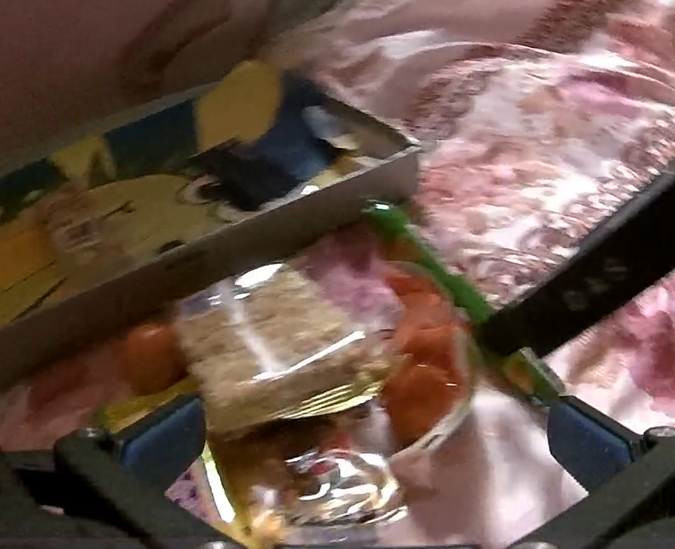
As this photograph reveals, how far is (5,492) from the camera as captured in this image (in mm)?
69

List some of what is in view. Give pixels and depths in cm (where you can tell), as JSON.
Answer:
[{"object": "tray", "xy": [169, 266], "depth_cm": 28.3}, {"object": "clear-wrapped rice cake bar", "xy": [278, 347]}, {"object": "long green stick pack", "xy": [430, 266], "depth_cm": 24.7}]

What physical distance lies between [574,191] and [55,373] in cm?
35.6

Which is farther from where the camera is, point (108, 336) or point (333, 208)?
point (333, 208)

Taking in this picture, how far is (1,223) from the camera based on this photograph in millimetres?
398

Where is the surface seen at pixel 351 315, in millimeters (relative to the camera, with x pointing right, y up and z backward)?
(7, -21, -282)

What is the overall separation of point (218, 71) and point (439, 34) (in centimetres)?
30.5

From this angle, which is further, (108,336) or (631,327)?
(108,336)

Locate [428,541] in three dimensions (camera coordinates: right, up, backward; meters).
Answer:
(0.032, -0.099, -0.180)

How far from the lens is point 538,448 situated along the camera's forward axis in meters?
0.210

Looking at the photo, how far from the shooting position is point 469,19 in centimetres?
49.7

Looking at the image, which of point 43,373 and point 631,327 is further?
point 43,373

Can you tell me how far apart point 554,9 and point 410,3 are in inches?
6.04

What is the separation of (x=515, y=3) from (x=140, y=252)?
1.439ft

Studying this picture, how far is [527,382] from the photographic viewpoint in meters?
0.230

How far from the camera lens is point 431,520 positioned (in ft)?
0.613

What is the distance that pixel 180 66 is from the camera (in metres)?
0.630

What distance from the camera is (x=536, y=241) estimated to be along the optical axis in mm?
310
